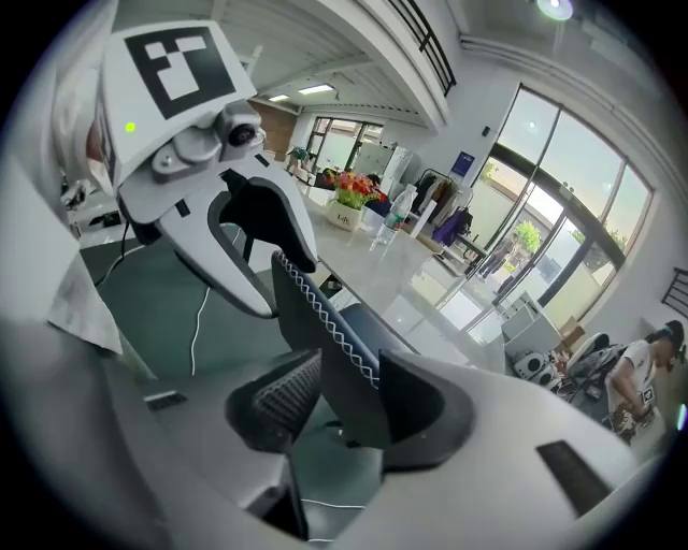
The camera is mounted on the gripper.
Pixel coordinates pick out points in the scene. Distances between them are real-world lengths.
What's the spatial distance between the point at (x=450, y=205) and the point at (x=287, y=142)? Answer in a sentence.
The distance of the point at (x=450, y=205) from the point at (x=287, y=142) is about 6.33 m.
What's the distance to the point at (x=345, y=124) from the camera position? Answer in a sentence.
In this image, the depth of the point at (x=345, y=124) is roughly 3.99 m.
Quick one: depth of the point at (x=360, y=260)? Answer in a sentence.
From where the picture was taken, the point at (x=360, y=260) is about 0.44 m away.
What's the distance between the point at (x=411, y=245) and the point at (x=360, y=260)? Answer in a sentence.
The actual distance between the point at (x=411, y=245) and the point at (x=360, y=260) is close to 0.40 m.
Camera-to-point at (x=450, y=205) range? Answer in a sentence.
From where the picture was taken, the point at (x=450, y=205) is about 2.42 m away.
